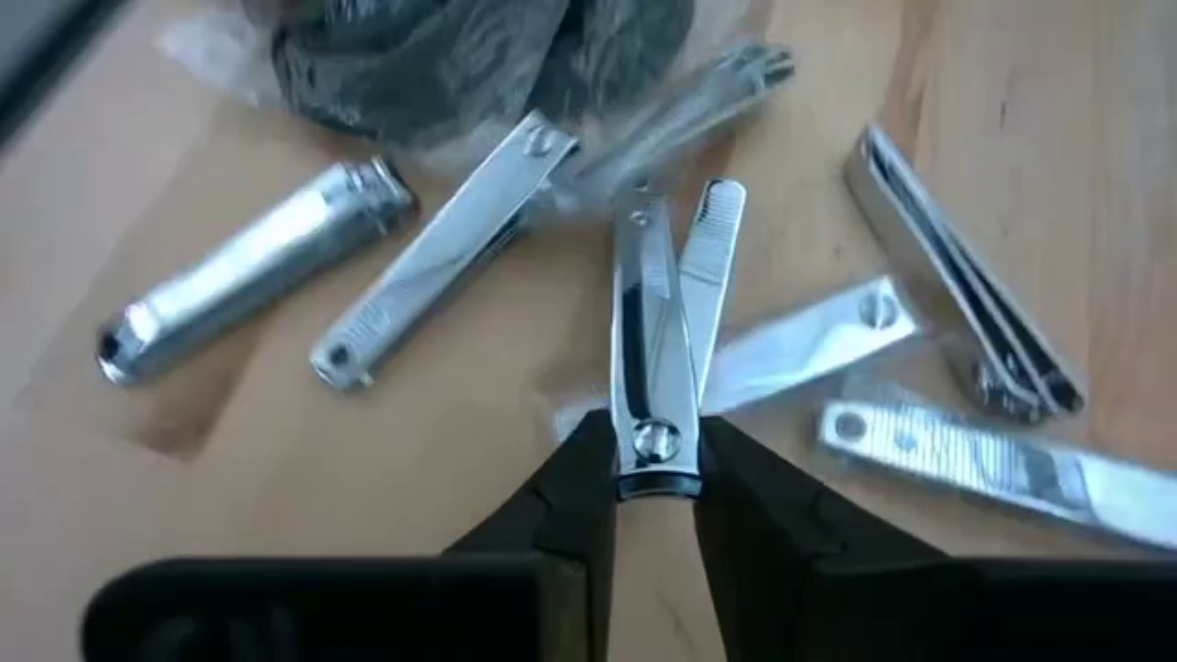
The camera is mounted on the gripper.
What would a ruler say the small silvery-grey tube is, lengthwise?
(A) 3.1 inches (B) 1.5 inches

A

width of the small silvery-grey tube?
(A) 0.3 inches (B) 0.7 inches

B

